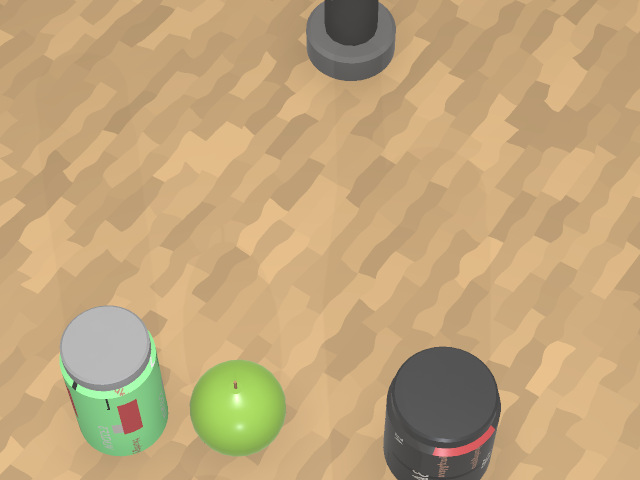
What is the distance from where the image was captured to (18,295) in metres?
1.314

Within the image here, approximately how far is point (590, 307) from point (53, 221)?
0.488 m

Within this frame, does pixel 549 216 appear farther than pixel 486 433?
Yes

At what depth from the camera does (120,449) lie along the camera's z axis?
3.981 ft

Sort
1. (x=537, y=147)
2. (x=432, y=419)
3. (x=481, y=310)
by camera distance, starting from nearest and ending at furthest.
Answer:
1. (x=432, y=419)
2. (x=481, y=310)
3. (x=537, y=147)

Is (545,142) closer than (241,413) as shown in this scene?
No

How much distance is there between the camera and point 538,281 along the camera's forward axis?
1319mm

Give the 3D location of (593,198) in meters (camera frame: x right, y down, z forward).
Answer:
(0.251, -0.038, 1.366)

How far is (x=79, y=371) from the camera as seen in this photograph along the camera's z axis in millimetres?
1126

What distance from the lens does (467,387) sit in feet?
3.760

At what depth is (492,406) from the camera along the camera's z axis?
1.137 meters

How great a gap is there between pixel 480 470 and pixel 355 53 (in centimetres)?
43.4

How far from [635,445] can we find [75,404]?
460mm

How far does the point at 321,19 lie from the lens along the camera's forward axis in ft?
4.713

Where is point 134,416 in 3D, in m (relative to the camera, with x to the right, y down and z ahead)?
(-0.146, 0.139, 1.173)

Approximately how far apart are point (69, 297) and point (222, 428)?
0.720ft

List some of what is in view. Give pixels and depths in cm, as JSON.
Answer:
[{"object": "jar", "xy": [114, 380], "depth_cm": 112.2}]

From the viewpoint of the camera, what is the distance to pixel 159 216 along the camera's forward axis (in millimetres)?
1358
